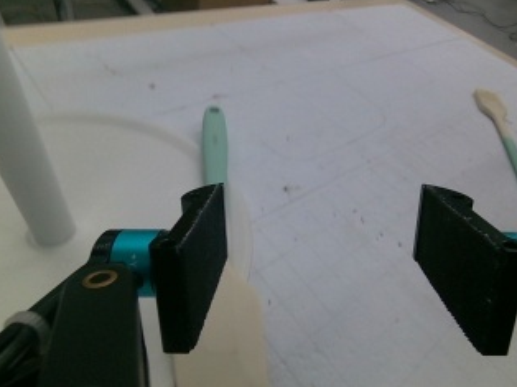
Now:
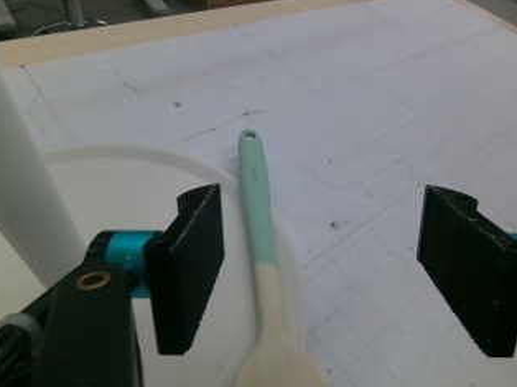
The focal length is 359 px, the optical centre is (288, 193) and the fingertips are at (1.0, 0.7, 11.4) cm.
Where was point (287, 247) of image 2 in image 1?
[241, 205]
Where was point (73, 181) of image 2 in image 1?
[54, 142]
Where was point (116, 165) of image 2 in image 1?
[93, 130]
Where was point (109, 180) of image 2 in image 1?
[86, 142]
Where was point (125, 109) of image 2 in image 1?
[105, 88]
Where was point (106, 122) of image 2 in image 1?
[86, 98]
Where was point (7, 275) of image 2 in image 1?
out of view
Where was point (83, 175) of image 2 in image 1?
[63, 137]
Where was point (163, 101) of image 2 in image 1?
[140, 83]
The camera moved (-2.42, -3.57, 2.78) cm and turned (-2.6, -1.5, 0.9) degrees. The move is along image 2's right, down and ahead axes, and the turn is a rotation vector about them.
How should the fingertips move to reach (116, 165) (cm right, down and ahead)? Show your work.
Match in image 1: (93, 130)
Lens distortion: small
Without the rotation = (93, 130) rotated by (2.6, 1.5, -0.9) degrees = (102, 117)
Parallax in y = 117 - 165 = -48 px
Pixels from centre = 117 - 193 = -76 px
Depth = (focal length * move down - pixels from centre * move ahead) / parallax = (359 * (-3.57) - (-76) * 2.78) / (-48) = (-1281.63 - (-211.28)) / (-48) = -1070.35 / (-48) = 22.3 cm
Right of the camera = (x - centre x) * depth / focal length = (116 - 288) * 22.3 / 359 = -10.7 cm
Down from the camera = (y - centre y) * depth / focal length = (165 - 193) * 22.3 / 359 = -1.7 cm
From the fingertips = (right, down, depth) - fingertips = (-10.7, -1.7, 22.3) - (1.0, 0.7, 11.4) = (-11.7, -2.4, 10.9) cm
Would the fingertips close on that exact spot? no
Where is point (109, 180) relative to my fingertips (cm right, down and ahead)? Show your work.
Match in image 1: (86, 142)
Lens distortion: small
Without the rotation = (86, 142) rotated by (2.6, 1.5, -0.9) degrees = (96, 129)
Parallax in y = 129 - 180 = -51 px
Pixels from centre = 129 - 193 = -64 px
Depth = (focal length * move down - pixels from centre * move ahead) / parallax = (359 * (-3.57) - (-64) * 2.78) / (-51) = (-1281.63 - (-177.92)) / (-51) = -1103.71 / (-51) = 21.6 cm
Right of the camera = (x - centre x) * depth / focal length = (109 - 288) * 21.6 / 359 = -10.8 cm
Down from the camera = (y - centre y) * depth / focal length = (180 - 193) * 21.6 / 359 = -0.8 cm
From the fingertips = (right, down, depth) - fingertips = (-10.8, -0.8, 21.6) - (1.0, 0.7, 11.4) = (-11.8, -1.5, 10.2) cm
Would the fingertips close on that exact spot? no
